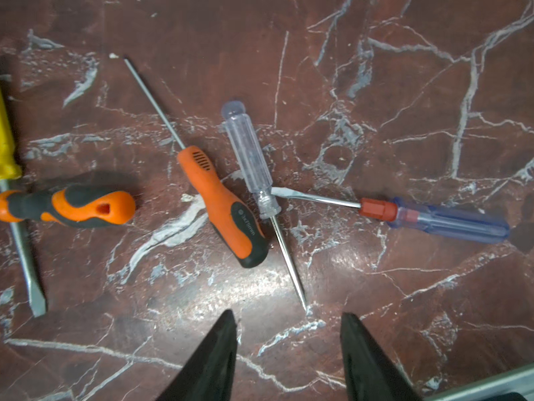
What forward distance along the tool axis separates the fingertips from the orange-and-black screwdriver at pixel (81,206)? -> About 0.057 m
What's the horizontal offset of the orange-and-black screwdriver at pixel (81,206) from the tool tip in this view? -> Left 0.128 m
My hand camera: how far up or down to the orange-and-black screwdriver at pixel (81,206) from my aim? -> Up 0.022 m
